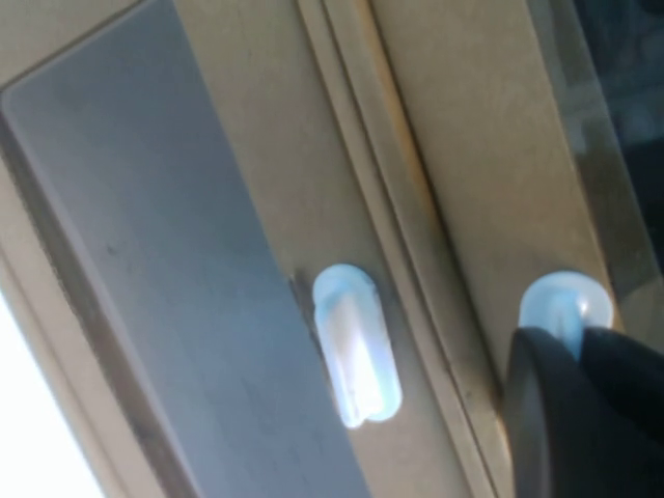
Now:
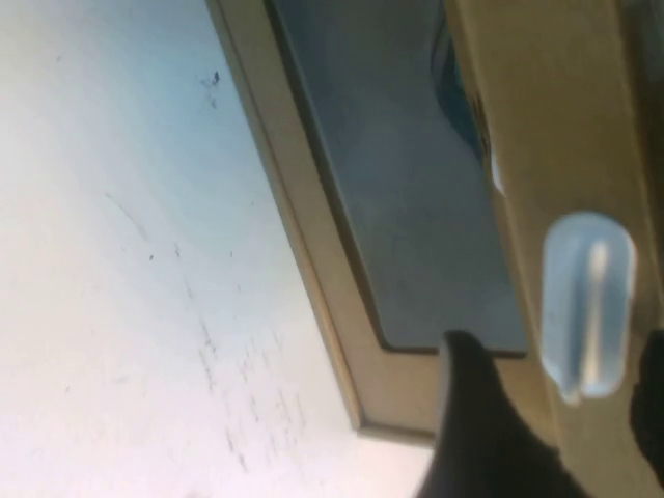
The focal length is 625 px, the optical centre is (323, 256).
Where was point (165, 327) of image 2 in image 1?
out of view
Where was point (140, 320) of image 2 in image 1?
out of view
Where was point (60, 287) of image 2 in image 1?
out of view
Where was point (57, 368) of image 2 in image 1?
out of view
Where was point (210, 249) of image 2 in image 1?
out of view
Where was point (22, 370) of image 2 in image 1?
out of view
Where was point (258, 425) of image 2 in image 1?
out of view
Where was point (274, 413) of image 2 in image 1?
out of view
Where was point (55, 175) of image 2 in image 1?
out of view
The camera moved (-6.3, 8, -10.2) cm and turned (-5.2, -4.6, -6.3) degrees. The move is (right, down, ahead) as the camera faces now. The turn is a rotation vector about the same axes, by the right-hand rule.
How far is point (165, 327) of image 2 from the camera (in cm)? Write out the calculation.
Same point in image 1: out of view, so can't triangulate
Depth by eye ≈ 25.3 cm
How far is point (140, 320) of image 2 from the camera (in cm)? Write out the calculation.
Same point in image 1: out of view, so can't triangulate
Depth by eye ≈ 24.4 cm
